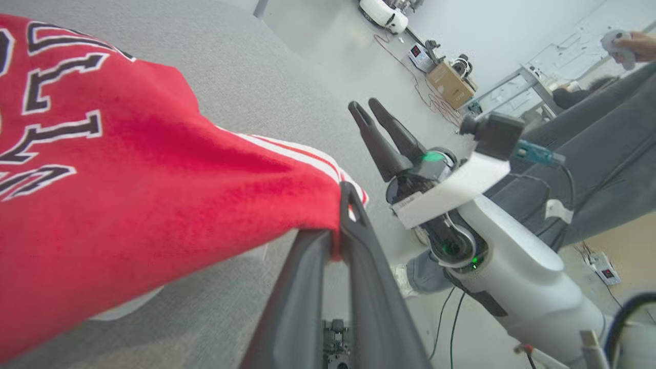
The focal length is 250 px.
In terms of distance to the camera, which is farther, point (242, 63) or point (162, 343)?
point (242, 63)

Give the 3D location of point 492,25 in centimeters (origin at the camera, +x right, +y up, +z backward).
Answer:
(188.8, 173.6, -278.1)

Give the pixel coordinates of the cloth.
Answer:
(169, 205)

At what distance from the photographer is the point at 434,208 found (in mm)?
185

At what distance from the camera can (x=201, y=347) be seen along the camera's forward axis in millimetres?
177

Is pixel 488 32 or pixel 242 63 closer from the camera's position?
pixel 242 63

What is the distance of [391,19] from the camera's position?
259.0 cm

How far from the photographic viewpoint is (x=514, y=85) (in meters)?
2.793

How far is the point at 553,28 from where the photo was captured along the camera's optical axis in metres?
2.564

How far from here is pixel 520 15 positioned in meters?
2.641

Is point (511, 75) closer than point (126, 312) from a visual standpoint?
No

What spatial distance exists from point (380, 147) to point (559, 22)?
3.723 m

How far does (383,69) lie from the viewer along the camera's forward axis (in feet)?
6.883

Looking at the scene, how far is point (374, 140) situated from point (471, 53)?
3.546m

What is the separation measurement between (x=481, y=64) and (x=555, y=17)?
2.651 feet

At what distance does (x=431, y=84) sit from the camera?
2673 mm

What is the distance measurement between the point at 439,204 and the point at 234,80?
0.332 metres

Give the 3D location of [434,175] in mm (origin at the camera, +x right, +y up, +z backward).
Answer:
(84, 1, -195)
